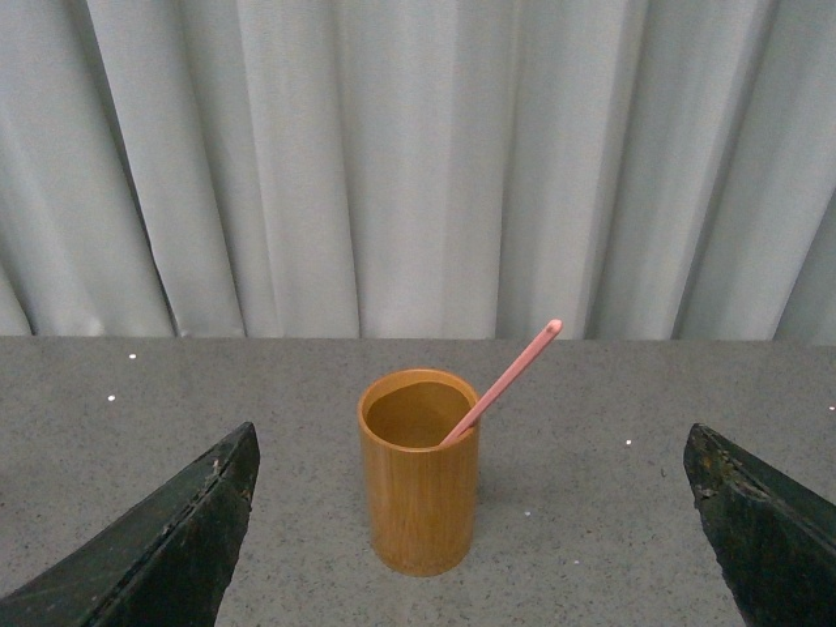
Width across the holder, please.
approximately 75 mm
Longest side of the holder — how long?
approximately 148 mm
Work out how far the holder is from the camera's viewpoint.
approximately 333 mm
